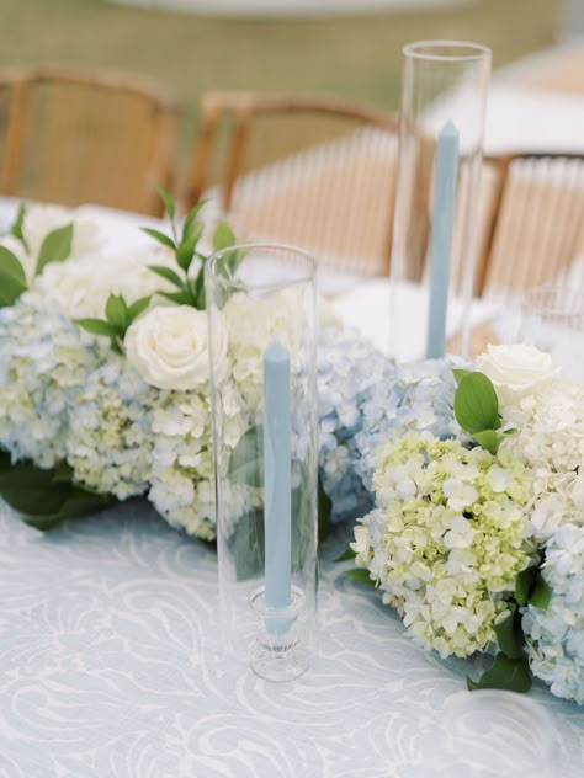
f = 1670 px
Question: Work out how far the surface at (12, 324) is from the camera's viewpoint. Tell me briefly.
Answer: Depth: 1.43 metres.

Question: Given the greenery sprig at (187, 252) and the glass candle holder at (265, 452), return the one closer to the camera. Tell me briefly.
Answer: The glass candle holder.

Question: Camera distance of the light blue taper candle at (276, 474)? Answer in a sentence.
Answer: That's 1.18 metres.

Question: What's the depth to the blue hydrangea at (372, 411)? Tell me briefly.
Answer: Somewhere near 1.33 metres.

Question: I want to know how far the white flower cluster at (446, 538) is from the camera. Tell me briefly.
Answer: About 1.20 metres from the camera.

